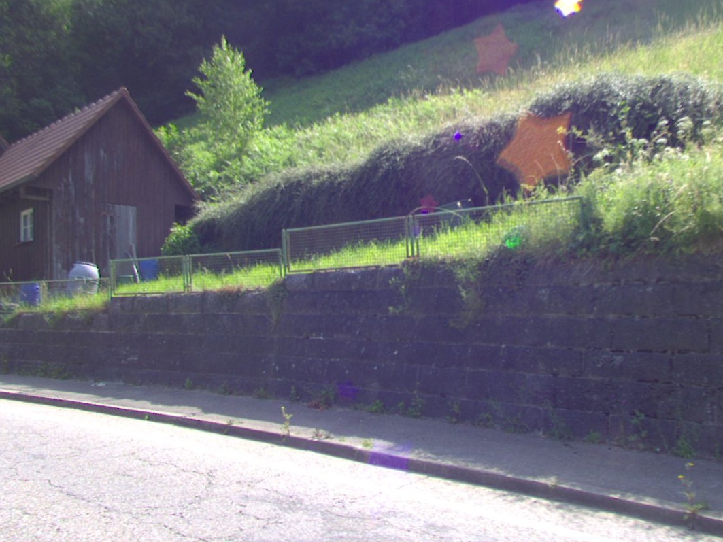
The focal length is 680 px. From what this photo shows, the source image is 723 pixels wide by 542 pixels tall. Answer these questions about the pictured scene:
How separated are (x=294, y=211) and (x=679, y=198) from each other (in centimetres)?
913

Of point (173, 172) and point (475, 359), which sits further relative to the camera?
point (173, 172)

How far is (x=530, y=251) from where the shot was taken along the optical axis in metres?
7.14

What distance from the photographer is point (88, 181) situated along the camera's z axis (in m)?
16.5

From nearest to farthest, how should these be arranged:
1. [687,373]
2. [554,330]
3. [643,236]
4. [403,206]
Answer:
[687,373], [643,236], [554,330], [403,206]

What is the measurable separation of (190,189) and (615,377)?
46.2ft

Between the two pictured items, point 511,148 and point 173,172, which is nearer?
point 511,148

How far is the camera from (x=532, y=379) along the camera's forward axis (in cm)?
686

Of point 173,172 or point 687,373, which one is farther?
point 173,172

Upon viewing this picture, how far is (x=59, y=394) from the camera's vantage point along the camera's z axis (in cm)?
1052

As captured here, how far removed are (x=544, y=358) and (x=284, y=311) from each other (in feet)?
13.3

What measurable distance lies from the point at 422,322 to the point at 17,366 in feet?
29.9

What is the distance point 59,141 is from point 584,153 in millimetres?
12091

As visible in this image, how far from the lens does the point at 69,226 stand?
16.0 meters

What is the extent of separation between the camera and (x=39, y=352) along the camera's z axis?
12820 millimetres

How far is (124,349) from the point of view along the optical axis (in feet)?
37.7

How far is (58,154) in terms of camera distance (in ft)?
51.6

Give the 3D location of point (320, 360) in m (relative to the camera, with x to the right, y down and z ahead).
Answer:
(-0.53, 1.14, 8.91)

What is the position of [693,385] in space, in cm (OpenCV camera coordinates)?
(289, 97, 579)

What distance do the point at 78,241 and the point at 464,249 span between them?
11.4m

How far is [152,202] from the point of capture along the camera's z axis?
17.6m

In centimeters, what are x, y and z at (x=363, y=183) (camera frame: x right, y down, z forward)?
(5, -166, 1326)

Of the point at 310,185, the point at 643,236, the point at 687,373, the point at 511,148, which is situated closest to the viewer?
the point at 687,373
